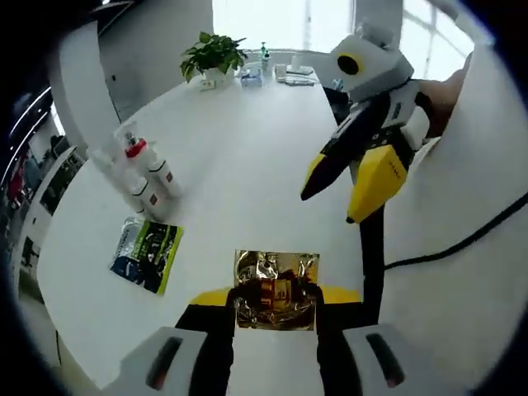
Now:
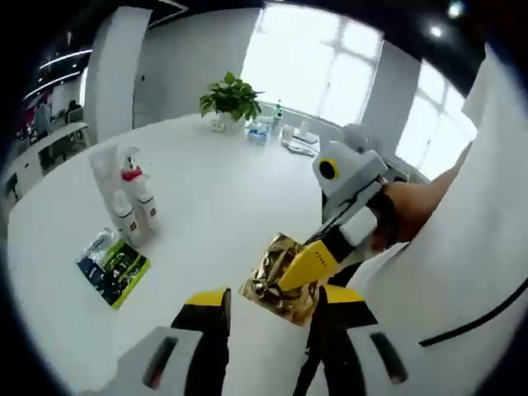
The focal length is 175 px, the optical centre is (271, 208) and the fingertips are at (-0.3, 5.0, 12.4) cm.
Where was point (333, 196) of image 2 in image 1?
[355, 93]
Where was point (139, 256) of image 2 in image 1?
[169, 228]
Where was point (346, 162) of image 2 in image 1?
[371, 57]
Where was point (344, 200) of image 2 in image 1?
[368, 97]
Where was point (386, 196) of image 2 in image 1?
[422, 93]
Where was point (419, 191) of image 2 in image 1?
[441, 87]
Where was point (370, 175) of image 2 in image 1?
[404, 73]
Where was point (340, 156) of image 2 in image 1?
[361, 50]
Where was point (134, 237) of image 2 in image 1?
[158, 210]
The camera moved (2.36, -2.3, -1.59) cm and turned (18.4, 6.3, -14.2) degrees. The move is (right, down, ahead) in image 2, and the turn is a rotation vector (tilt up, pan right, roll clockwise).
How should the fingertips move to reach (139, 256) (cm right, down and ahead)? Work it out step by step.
In image 1: (169, 228)
Lens distortion: too large to triangulate
Depth ≈ 23.7 cm
Right of the camera ≈ -23.5 cm
Down from the camera ≈ 8.6 cm
Offset = (right, down, depth) − fingertips = (-23.5, 8.6, 23.7) − (-0.3, 5.0, 12.4) = (-23.2, 3.6, 11.3) cm
Between the fingers? no
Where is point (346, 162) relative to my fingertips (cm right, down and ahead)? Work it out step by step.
In image 1: (371, 57)
Lens distortion: too large to triangulate
Depth ≈ 16.3 cm
Right of the camera ≈ 7.7 cm
Down from the camera ≈ -4.7 cm
Offset = (right, down, depth) − fingertips = (7.7, -4.7, 16.3) − (-0.3, 5.0, 12.4) = (8.0, -9.7, 3.9) cm
Between the fingers? no
